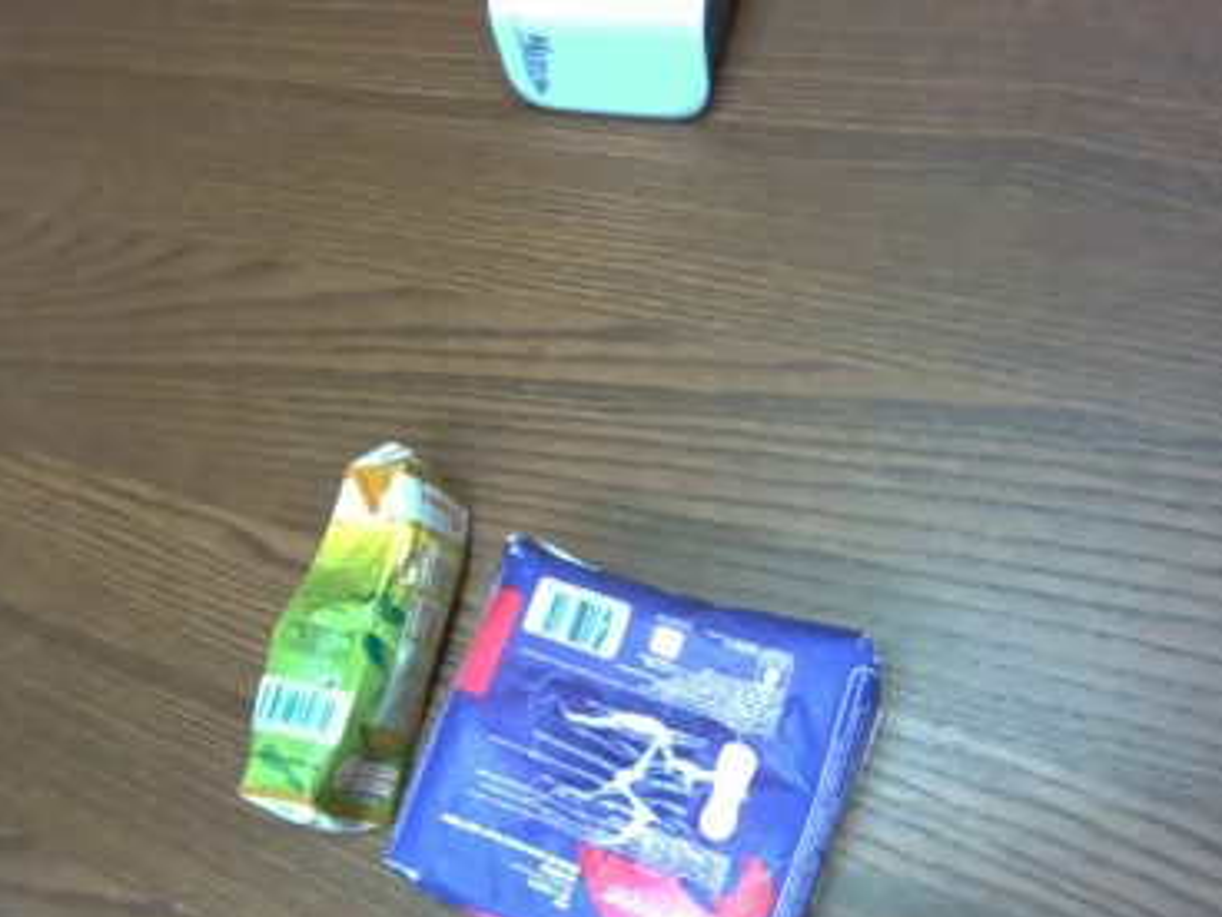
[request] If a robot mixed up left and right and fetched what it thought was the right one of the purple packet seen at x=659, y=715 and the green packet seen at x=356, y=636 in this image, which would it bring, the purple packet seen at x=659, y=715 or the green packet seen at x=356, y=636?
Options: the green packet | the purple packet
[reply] the green packet
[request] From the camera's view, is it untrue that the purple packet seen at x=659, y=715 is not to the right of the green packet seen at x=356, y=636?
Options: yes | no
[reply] yes
